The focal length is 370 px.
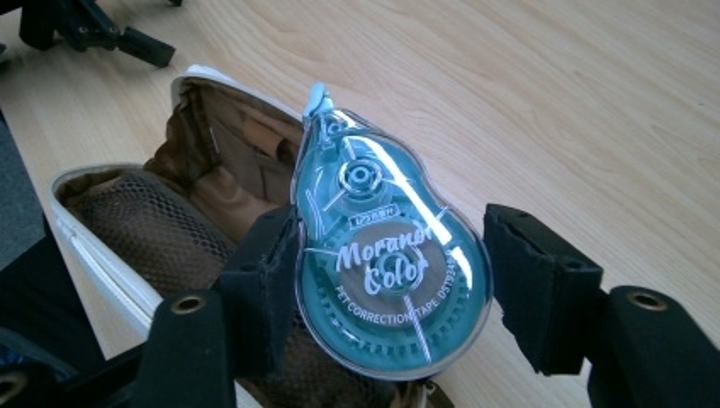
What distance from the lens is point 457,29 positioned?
1.153 feet

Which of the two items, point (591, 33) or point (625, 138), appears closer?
point (625, 138)

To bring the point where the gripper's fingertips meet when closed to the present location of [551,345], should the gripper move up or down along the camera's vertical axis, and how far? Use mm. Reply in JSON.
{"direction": "down", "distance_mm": 21}

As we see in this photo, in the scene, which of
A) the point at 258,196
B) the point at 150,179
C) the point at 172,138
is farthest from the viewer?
the point at 258,196

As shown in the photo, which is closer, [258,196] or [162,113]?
[258,196]

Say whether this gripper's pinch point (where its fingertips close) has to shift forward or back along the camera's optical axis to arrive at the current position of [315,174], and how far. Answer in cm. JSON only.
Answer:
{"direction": "back", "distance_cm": 2.1}

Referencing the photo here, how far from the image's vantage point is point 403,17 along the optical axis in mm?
362

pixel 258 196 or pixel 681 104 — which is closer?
pixel 258 196

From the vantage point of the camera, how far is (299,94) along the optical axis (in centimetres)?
32.1

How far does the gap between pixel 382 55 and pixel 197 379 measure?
1.094 ft

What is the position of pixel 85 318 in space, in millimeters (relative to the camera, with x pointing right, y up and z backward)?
(-225, -95, -301)

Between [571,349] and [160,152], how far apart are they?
0.241 m

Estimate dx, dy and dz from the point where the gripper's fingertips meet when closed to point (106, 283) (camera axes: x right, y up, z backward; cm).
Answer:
(-11.8, -2.8, -4.6)

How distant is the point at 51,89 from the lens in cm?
33.5

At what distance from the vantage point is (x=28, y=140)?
310 millimetres

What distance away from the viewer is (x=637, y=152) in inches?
11.10

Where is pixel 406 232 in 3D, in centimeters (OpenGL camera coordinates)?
(1.1, -0.6, -8.3)

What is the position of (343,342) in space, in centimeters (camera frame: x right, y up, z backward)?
(-0.3, -3.0, -8.0)

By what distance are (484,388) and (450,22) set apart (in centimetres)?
31.7

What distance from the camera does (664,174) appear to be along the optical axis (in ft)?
0.893

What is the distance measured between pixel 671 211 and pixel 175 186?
0.348 metres

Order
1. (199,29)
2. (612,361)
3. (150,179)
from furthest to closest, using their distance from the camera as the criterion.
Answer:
1. (199,29)
2. (150,179)
3. (612,361)

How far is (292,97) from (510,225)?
0.269m

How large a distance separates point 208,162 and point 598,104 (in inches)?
12.39

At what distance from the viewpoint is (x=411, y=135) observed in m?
0.296

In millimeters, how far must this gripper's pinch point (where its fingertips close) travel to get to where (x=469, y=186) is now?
178

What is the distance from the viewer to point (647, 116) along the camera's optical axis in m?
0.297
